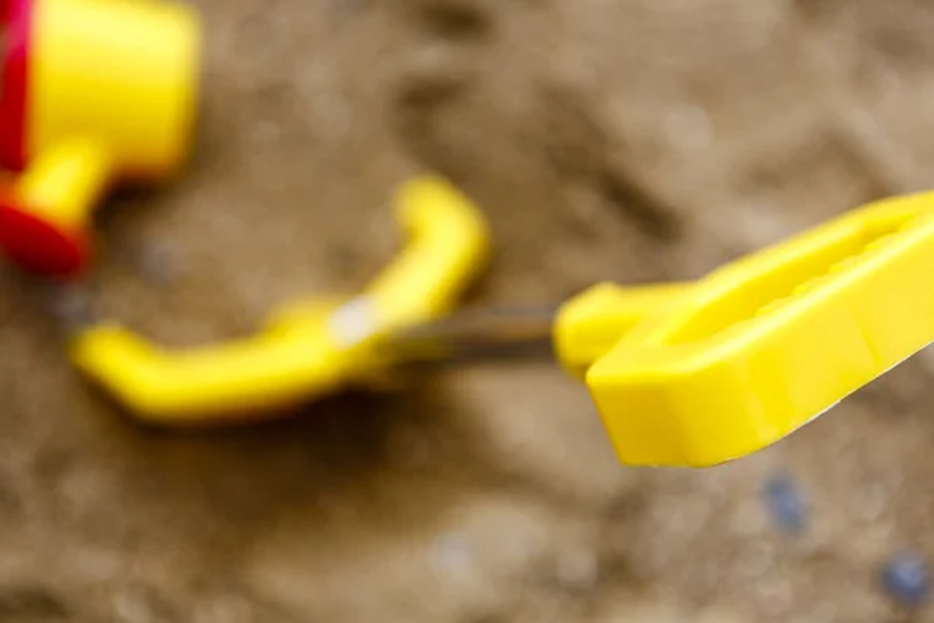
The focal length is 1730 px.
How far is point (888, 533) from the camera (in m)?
0.579
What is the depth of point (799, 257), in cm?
40.7
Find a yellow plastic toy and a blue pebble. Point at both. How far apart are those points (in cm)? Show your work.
Yellow plastic toy: at (301, 329), depth ≈ 61.7 cm
Blue pebble: at (786, 505), depth ≈ 58.8 cm
Gap in the image plane ≈ 17.8 cm
Depth gap = 61.7 − 58.8 = 2.9 cm
Total distance = √(gap in the image plane² + depth gap²) = √(17.8² + 2.9²) = 18.0 cm
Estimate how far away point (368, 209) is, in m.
0.666
